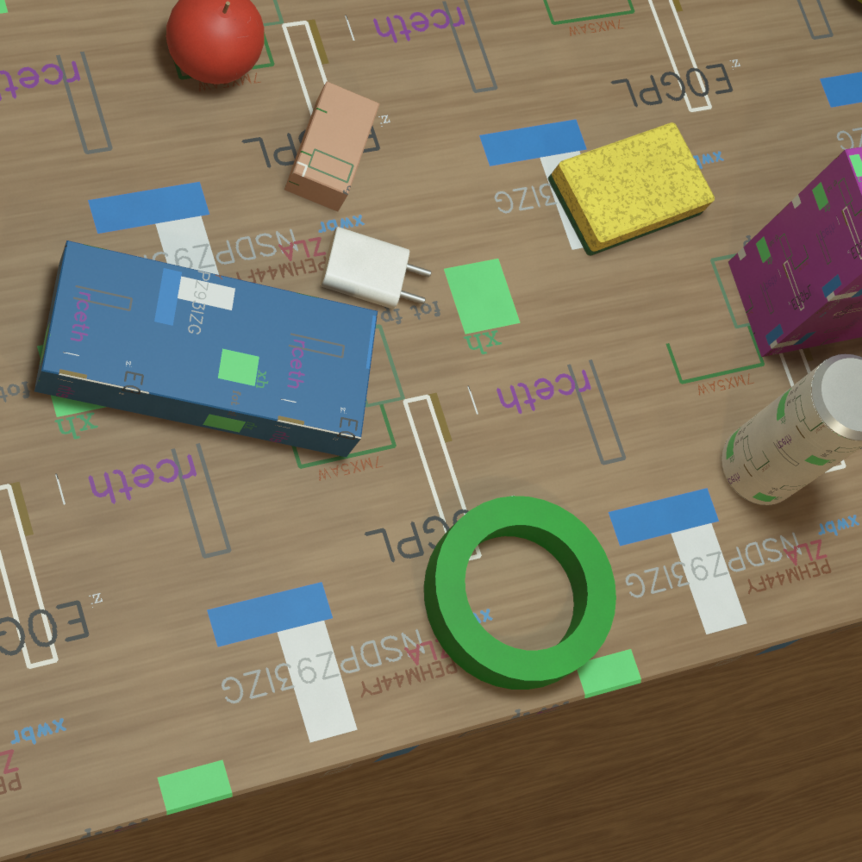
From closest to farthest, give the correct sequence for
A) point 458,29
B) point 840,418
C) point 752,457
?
point 840,418
point 752,457
point 458,29

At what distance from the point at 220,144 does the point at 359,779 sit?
85.4 cm

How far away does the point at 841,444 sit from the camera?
122.3cm

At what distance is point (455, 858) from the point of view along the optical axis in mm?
1994

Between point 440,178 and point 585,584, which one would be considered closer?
point 585,584

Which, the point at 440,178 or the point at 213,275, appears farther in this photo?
the point at 440,178

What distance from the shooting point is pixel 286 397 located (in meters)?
1.224

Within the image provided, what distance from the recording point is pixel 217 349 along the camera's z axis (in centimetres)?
122.1

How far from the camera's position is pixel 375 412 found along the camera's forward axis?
1276 mm

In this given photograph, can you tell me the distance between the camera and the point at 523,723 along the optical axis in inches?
81.05

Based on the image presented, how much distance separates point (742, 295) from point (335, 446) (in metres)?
0.305

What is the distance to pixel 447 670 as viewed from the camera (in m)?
1.235

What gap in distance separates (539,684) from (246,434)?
0.225 m

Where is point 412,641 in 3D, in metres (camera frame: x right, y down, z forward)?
(-0.011, 0.123, 1.235)

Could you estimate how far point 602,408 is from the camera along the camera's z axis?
132.3cm

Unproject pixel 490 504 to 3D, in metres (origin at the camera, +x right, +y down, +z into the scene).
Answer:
(0.035, 0.043, 1.252)

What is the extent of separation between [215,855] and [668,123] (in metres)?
0.877
